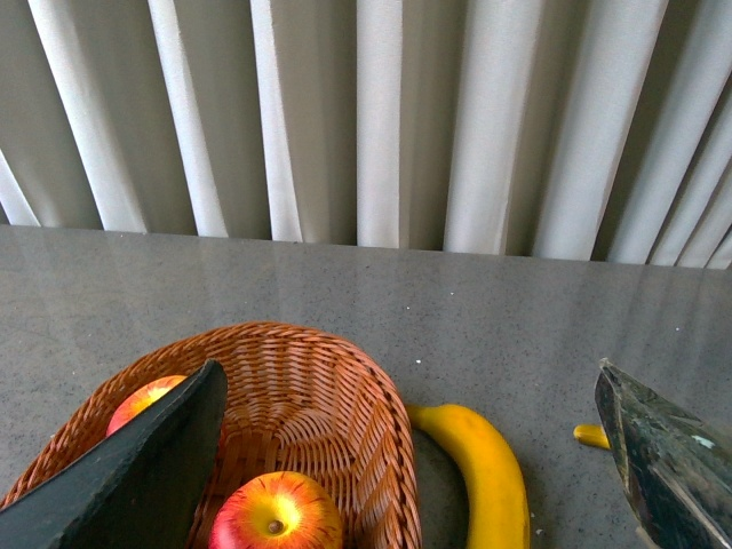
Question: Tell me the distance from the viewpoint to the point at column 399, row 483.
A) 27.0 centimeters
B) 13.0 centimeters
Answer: A

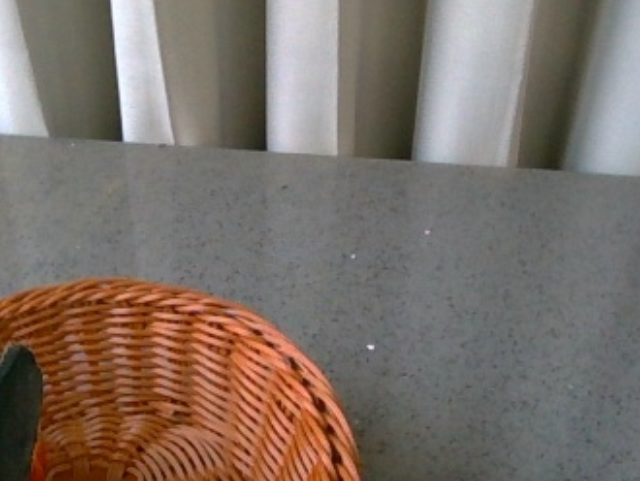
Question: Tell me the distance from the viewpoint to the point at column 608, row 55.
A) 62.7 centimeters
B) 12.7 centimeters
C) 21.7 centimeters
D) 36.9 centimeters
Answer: A

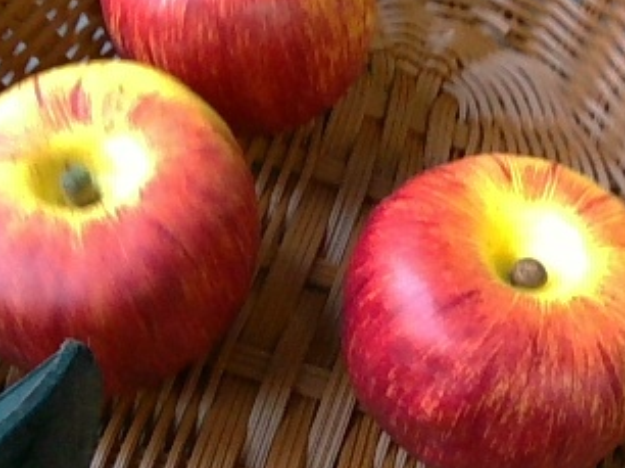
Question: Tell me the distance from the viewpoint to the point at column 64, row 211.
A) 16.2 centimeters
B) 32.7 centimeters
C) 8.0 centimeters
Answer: A

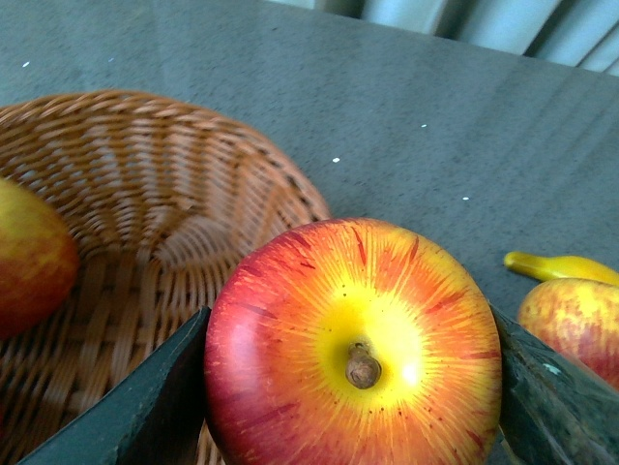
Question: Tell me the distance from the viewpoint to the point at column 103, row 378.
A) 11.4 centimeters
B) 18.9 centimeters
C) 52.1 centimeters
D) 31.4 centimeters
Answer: B

